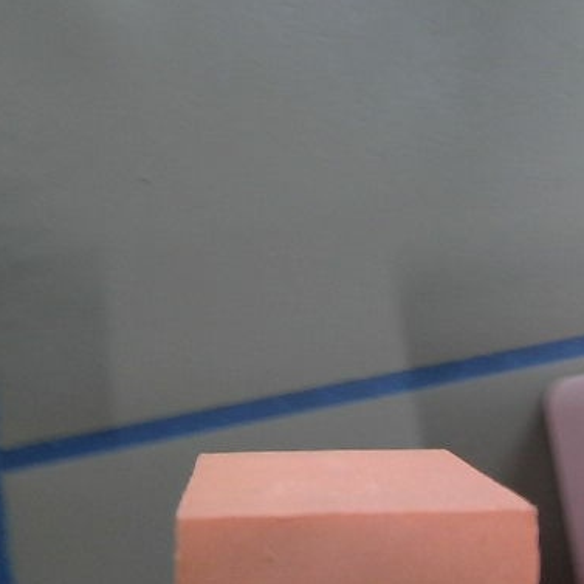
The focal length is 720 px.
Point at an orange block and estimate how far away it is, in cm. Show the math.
Position in the image: (307, 546)
Edge pixels: (177, 544), (536, 544)
Size in the image = 536 - 177 = 359 px
Physical size ≈ 5.9 cm
Distance = focal length × physical size / size in the image = 720 × 5.9 / 359 = 11.8 cm
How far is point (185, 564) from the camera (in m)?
0.111
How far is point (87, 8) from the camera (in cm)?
32.1
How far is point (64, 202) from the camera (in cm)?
30.6
